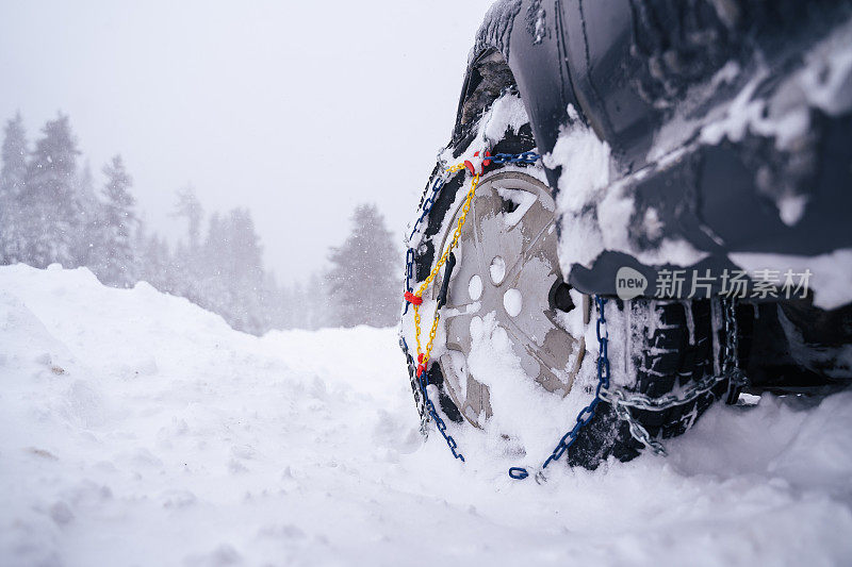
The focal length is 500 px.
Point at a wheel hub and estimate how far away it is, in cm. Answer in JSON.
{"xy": [508, 290], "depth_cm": 93.8}
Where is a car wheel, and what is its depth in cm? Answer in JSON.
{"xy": [550, 310], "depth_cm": 86.0}
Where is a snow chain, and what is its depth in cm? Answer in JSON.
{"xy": [604, 374], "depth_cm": 73.3}
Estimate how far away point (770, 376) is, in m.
0.852
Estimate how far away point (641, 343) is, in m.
0.685
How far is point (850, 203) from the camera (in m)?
0.408
